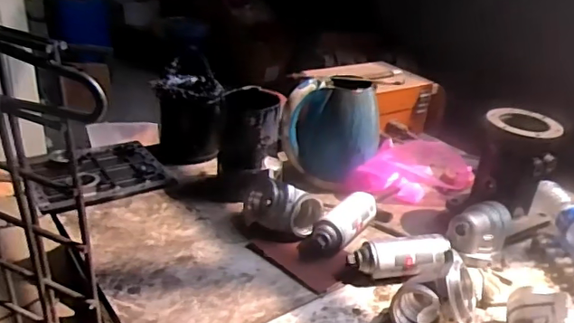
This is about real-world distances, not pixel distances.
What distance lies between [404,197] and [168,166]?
486mm

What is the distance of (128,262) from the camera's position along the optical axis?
2.653ft

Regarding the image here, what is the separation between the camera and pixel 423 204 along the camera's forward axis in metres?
1.057

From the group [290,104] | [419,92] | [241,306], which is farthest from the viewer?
[419,92]

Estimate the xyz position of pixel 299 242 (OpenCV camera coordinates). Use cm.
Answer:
(2.2, 13.9, 90.6)

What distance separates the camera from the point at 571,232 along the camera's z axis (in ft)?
3.061

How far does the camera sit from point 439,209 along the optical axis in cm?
103.0

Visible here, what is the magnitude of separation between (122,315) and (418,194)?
2.055 ft

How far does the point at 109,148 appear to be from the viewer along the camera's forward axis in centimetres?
111.3

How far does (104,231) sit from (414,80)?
792 millimetres

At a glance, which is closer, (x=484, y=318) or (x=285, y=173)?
(x=484, y=318)

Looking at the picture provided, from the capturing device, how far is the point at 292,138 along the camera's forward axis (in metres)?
1.026

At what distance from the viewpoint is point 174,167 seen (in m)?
1.091

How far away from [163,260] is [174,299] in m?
0.094

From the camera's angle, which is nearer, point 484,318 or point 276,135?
point 484,318

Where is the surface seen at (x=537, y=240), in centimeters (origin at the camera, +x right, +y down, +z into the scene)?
(45.7, 14.3, 93.5)

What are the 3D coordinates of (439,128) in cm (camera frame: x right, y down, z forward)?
(71.0, -15.6, 241.9)

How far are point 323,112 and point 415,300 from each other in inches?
15.86

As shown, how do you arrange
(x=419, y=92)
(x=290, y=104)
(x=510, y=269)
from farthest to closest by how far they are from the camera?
1. (x=419, y=92)
2. (x=290, y=104)
3. (x=510, y=269)

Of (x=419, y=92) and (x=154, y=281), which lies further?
(x=419, y=92)

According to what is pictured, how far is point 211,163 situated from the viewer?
1.104 m

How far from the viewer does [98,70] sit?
2687 millimetres

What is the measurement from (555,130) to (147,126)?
1139 mm
